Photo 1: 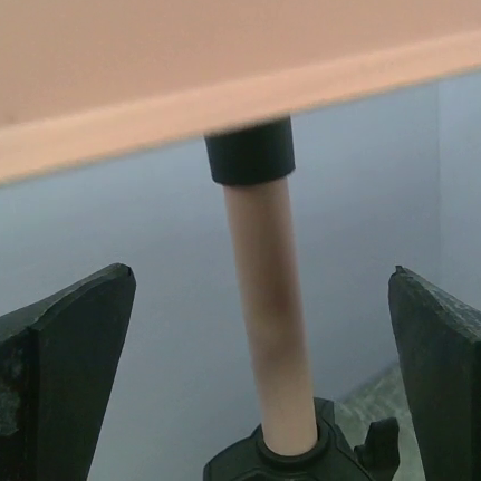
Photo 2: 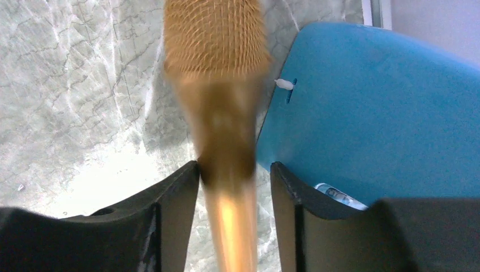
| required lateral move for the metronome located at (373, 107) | right |
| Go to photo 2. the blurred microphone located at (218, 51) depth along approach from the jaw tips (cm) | 3 |
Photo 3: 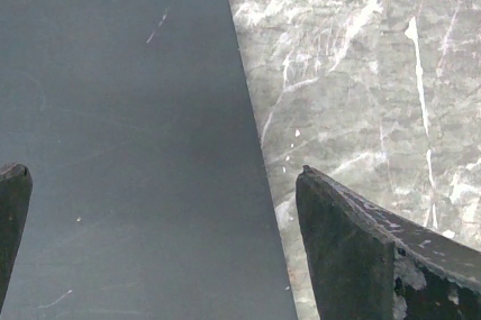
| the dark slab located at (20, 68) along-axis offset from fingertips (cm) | 15 |
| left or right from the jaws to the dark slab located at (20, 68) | left |
